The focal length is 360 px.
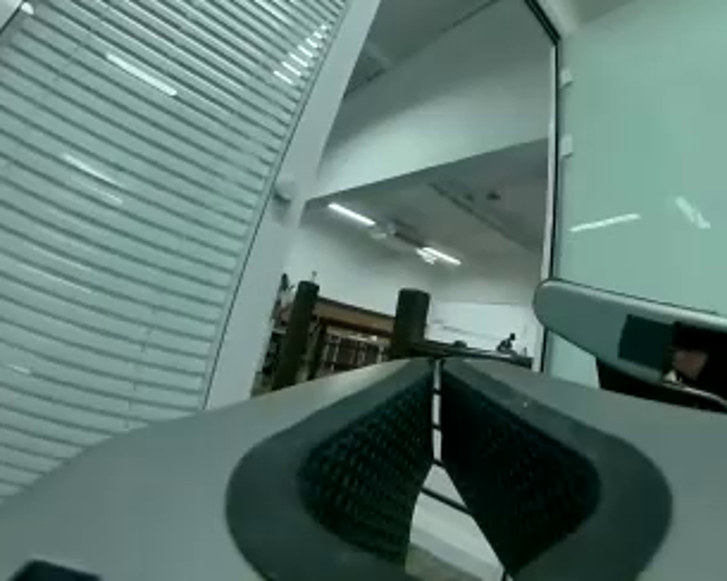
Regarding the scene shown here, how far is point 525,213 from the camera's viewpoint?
4.104 m

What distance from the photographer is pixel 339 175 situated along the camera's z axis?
3247 millimetres

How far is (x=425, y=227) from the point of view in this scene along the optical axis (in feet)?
15.563

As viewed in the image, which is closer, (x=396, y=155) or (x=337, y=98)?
(x=337, y=98)

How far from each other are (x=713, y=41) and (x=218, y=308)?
1444mm

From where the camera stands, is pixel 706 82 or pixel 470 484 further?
pixel 706 82

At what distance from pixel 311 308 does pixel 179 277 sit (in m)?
2.821

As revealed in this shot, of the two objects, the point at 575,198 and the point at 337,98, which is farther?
the point at 575,198

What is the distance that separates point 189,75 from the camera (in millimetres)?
397

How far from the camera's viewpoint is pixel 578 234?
38.18 inches

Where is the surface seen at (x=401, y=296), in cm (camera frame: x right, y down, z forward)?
(22.8, 4.0, 221.4)

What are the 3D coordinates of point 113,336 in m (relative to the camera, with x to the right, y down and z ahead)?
(-0.287, 0.065, 0.400)

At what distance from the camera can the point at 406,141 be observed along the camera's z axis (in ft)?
8.465

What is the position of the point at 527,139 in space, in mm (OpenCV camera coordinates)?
(921, -830, 1752)

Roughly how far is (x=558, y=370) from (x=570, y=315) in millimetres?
988

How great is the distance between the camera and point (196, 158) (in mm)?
424

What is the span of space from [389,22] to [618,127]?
2.531 m

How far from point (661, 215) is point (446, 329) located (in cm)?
360.4

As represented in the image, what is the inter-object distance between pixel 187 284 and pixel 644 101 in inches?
49.97

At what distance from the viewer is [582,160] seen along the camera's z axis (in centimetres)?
97.0

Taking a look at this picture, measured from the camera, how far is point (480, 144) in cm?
201.0

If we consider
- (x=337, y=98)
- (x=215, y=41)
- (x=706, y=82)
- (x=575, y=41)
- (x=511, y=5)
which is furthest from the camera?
(x=511, y=5)

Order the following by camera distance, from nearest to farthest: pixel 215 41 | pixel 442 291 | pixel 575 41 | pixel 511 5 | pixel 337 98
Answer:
pixel 215 41 → pixel 337 98 → pixel 575 41 → pixel 511 5 → pixel 442 291
